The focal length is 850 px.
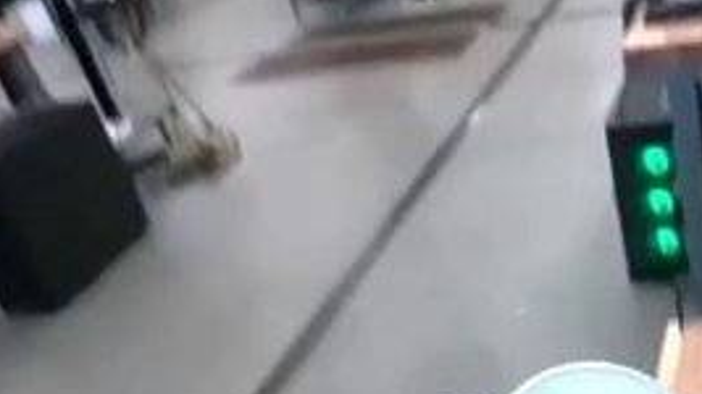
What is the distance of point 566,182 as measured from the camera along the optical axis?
2851 millimetres

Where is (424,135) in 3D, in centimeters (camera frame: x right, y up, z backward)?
(31.5, 25.2, -359.7)

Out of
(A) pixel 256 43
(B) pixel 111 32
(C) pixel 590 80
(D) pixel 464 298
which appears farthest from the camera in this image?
(A) pixel 256 43

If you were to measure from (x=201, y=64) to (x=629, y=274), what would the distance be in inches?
137.57

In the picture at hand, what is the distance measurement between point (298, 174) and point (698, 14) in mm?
2262

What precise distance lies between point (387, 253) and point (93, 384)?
0.947 metres

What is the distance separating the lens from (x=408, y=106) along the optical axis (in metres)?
3.928

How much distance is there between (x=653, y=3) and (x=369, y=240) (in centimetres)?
152.2

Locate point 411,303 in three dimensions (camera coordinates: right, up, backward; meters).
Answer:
(0.180, -0.311, -2.491)

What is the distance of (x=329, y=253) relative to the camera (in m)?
2.905

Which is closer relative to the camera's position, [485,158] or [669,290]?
[669,290]

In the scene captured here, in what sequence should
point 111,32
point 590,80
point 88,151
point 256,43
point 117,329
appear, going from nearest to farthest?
point 117,329
point 88,151
point 590,80
point 111,32
point 256,43

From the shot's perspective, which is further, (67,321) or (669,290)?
(67,321)

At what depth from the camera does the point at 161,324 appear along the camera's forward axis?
2.805 metres

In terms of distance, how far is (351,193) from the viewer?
3290mm

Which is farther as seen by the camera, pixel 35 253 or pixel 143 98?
pixel 143 98

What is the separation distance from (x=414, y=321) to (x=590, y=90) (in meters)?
1.583

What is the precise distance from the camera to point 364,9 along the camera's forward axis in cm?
547.6

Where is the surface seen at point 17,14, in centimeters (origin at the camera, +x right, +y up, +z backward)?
(-121.9, 66.8, -361.7)

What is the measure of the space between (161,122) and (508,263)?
7.227ft

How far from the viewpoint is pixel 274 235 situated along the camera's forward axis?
3145 millimetres

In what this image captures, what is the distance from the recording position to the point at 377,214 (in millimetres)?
3068

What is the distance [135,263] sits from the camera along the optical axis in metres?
3.268
